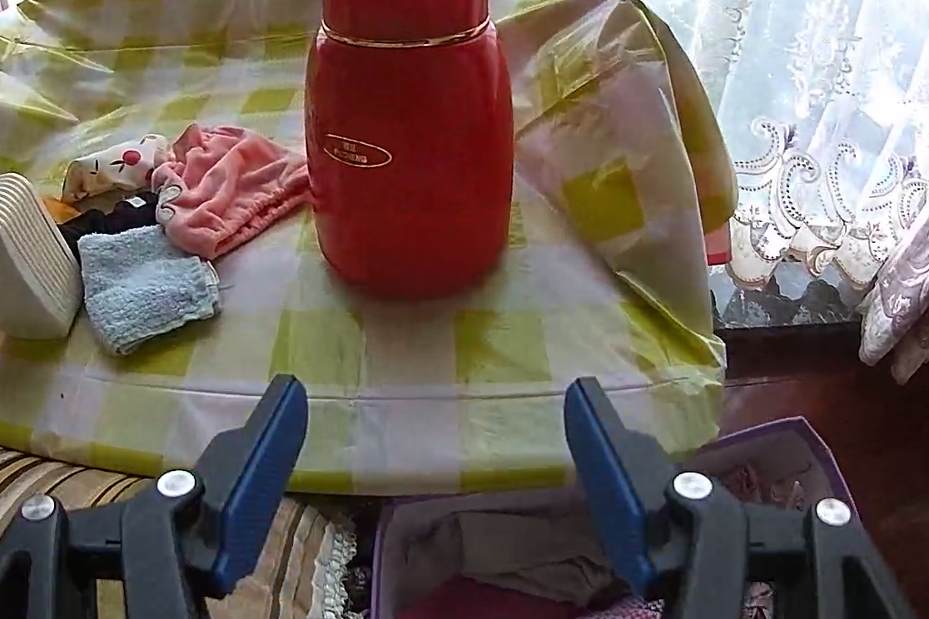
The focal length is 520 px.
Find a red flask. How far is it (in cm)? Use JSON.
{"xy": [409, 122], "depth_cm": 25.4}
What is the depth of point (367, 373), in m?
0.296
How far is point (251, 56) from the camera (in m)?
0.600
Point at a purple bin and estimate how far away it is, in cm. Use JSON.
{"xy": [385, 555], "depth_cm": 25.1}
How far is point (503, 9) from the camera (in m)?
0.473
